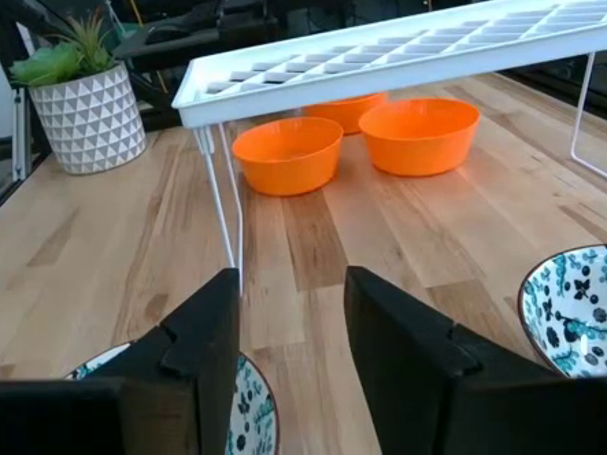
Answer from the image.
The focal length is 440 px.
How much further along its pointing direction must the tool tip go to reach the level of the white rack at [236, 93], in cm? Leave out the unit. 16.6
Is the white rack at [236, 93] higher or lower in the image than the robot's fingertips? Higher.
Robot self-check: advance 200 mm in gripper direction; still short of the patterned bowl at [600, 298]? No.
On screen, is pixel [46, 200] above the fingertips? Yes.
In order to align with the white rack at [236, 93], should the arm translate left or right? left
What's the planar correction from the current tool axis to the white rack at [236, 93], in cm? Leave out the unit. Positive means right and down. -2.1, -2.8
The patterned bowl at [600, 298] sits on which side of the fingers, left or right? right
